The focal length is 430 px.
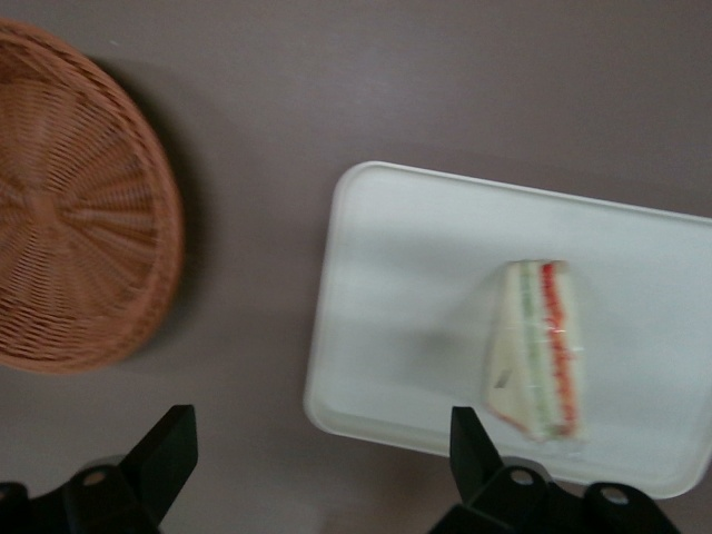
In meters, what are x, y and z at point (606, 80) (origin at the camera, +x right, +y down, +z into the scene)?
(0.190, -0.148, 0.329)

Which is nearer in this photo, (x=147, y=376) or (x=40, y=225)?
(x=40, y=225)

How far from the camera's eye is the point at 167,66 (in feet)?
1.19

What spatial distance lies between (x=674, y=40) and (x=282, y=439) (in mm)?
485

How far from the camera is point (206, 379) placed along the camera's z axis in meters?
0.44

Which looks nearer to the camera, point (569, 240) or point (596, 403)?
point (569, 240)

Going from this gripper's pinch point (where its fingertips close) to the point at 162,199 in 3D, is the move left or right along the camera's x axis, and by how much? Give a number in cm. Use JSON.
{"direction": "left", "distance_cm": 13.9}

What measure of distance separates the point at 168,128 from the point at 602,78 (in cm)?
35.7

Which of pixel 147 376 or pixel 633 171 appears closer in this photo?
pixel 633 171

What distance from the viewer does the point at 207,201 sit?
1.274ft

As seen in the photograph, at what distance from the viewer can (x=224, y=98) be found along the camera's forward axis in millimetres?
364

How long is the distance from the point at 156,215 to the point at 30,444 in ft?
1.08

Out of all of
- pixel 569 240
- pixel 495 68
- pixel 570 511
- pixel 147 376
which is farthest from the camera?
pixel 147 376

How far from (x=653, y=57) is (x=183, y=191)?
0.40m

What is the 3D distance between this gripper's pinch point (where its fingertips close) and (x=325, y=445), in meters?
0.31

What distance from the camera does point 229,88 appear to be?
362mm

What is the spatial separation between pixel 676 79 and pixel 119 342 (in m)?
0.50

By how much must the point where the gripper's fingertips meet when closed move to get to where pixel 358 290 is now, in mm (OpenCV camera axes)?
(12, -36, 232)

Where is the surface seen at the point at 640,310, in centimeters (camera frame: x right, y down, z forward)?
(24.4, 3.3, 37.2)

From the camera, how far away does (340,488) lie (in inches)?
18.01

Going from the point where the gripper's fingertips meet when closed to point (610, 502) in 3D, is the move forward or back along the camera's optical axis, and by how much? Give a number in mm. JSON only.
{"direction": "back", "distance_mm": 71}

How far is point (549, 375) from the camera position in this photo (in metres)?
0.32

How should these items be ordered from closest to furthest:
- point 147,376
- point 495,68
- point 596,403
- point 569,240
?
point 495,68 → point 569,240 → point 596,403 → point 147,376

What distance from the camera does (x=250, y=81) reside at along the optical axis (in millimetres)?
358

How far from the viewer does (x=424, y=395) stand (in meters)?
0.42

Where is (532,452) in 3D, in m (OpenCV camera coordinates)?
(0.169, 0.175, 0.420)

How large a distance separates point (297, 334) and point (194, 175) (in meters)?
0.17
